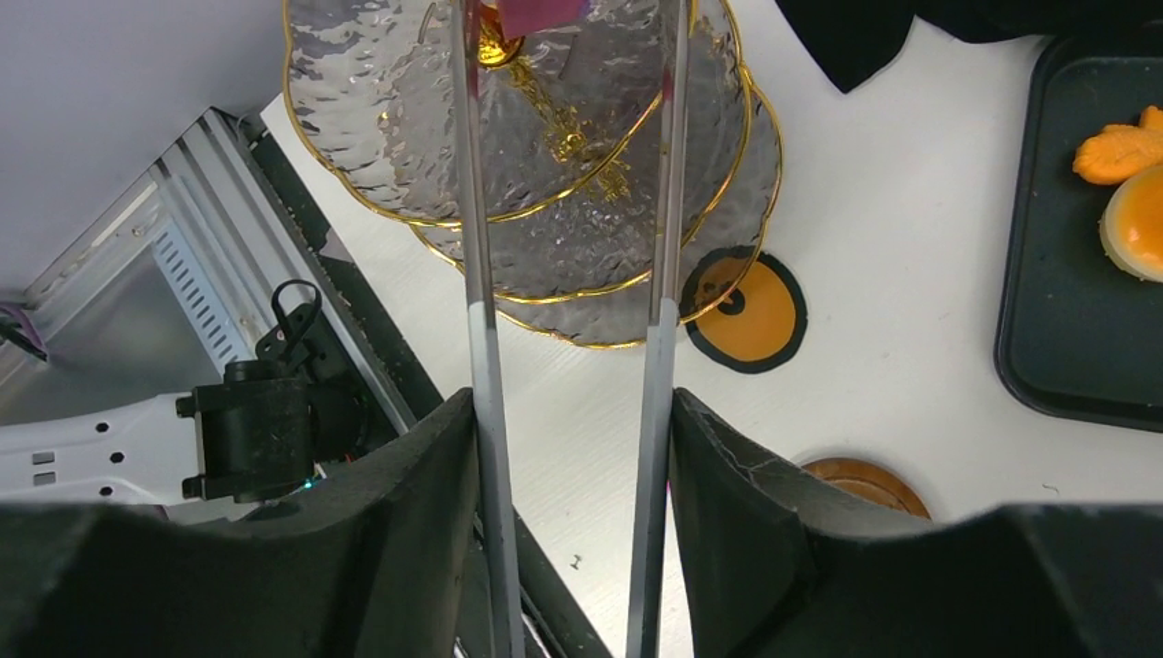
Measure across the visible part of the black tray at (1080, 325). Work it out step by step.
Physical span ≈ 23.1 cm
Edge pixels: (1079, 39), (1079, 418)
Span in the image = 418 − 39 = 379 px
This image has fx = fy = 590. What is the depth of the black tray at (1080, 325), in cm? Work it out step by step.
Depth = focal length × physical span ÷ span in the image = 590 × 23.1 ÷ 379 = 36.0 cm
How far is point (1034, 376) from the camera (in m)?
0.367
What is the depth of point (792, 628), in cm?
6.4
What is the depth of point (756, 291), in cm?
41.4
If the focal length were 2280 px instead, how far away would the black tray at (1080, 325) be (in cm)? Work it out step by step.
Depth = focal length × physical span ÷ span in the image = 2280 × 23.1 ÷ 379 = 139.0 cm
